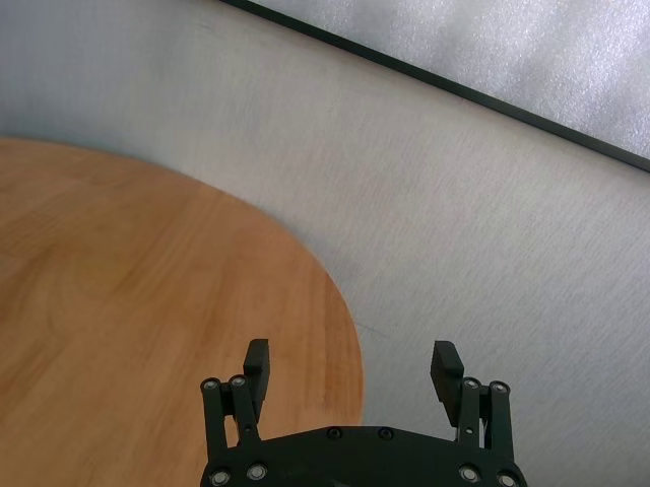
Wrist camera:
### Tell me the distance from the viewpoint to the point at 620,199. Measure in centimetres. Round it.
approximately 46 centimetres

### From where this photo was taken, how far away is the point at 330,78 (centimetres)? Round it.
approximately 50 centimetres

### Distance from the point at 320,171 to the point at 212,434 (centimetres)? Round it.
approximately 46 centimetres

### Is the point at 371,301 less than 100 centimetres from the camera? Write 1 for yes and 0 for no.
1

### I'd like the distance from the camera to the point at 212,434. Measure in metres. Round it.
approximately 0.12 metres

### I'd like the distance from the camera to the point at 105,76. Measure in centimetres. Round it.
approximately 57 centimetres

